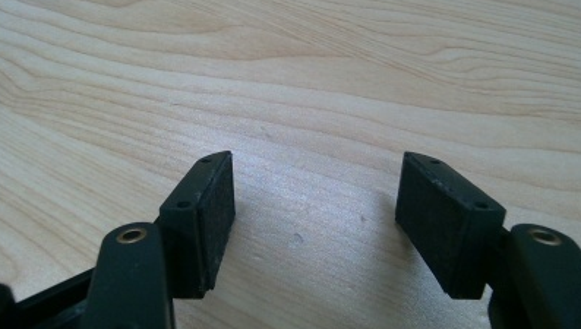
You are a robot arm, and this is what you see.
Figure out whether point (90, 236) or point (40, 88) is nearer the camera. Point (90, 236)
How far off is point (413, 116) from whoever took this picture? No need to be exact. About 0.13 metres
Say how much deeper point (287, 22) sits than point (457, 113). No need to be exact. About 0.03 metres
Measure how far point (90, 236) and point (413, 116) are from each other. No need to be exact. About 0.13 metres
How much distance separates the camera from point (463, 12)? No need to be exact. About 0.16 metres
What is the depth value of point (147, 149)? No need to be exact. About 0.13 metres
